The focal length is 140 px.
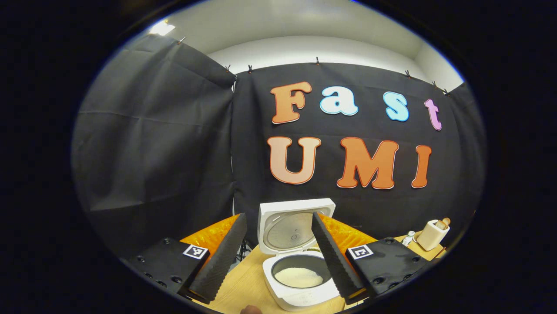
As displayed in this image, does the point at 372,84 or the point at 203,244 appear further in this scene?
the point at 372,84

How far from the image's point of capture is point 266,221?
13.29 inches

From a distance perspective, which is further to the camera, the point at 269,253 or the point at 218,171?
the point at 218,171

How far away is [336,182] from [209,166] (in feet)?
2.414

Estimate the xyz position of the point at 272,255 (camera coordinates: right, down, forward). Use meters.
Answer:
(-0.026, 0.580, 0.550)

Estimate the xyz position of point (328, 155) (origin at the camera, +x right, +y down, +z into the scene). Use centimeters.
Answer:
(28.4, -1.0, 73.7)

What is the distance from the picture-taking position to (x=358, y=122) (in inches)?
26.20

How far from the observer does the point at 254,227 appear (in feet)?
3.091

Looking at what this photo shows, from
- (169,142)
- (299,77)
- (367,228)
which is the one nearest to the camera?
(169,142)

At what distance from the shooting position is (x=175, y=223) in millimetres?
470

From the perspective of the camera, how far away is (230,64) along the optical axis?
3.104ft

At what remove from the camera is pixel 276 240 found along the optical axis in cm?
36.8

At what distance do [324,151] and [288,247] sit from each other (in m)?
0.580

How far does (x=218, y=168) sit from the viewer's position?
82.6cm

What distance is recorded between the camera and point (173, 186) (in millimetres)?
512

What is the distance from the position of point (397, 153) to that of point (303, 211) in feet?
2.154

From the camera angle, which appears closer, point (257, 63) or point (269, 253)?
point (269, 253)

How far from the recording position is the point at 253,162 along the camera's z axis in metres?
0.952

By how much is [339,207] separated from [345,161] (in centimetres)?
30.1

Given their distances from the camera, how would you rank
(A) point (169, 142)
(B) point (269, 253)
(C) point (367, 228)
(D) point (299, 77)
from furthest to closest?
(D) point (299, 77), (C) point (367, 228), (A) point (169, 142), (B) point (269, 253)

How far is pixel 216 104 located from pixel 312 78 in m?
0.675

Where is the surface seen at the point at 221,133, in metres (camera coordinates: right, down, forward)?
(-0.379, -0.178, 0.868)

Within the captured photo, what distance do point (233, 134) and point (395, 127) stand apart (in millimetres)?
1077
